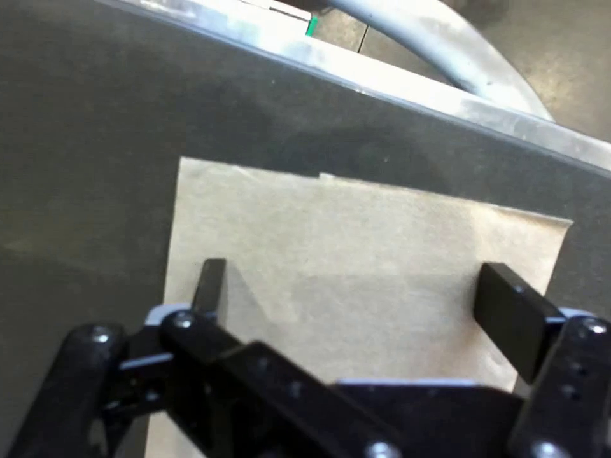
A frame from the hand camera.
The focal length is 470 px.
The image puts the spot at pixel (565,326) at a depth of 122 millimetres.
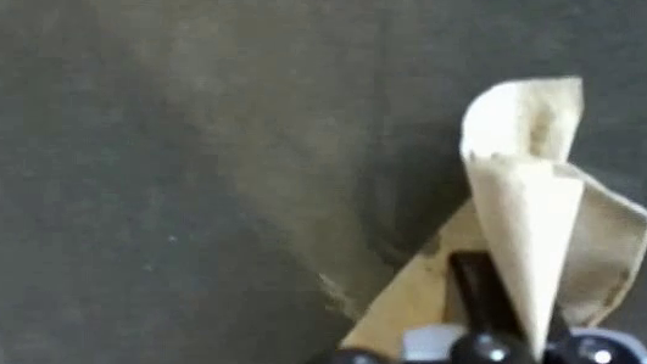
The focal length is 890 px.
The image puts the spot at pixel (637,301) at a depth of 169 millimetres.
